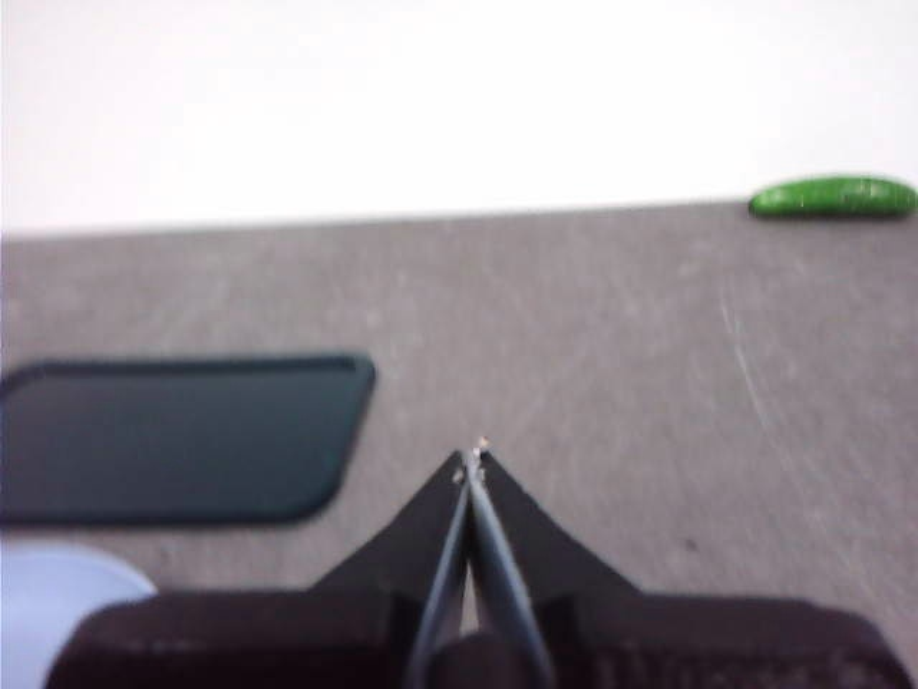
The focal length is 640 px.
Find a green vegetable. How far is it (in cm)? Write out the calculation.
Position in the image: (832, 195)
Endpoints: (832, 175), (832, 218)
Size in the image = 218 − 175 = 43 px
Actual size ≈ 4.8 cm
Distance from the camera = focal length × actual size ÷ size in the image = 640 × 4.8 ÷ 43 = 71.4 cm
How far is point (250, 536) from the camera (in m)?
0.321
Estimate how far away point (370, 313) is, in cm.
54.8
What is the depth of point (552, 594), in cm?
7.7
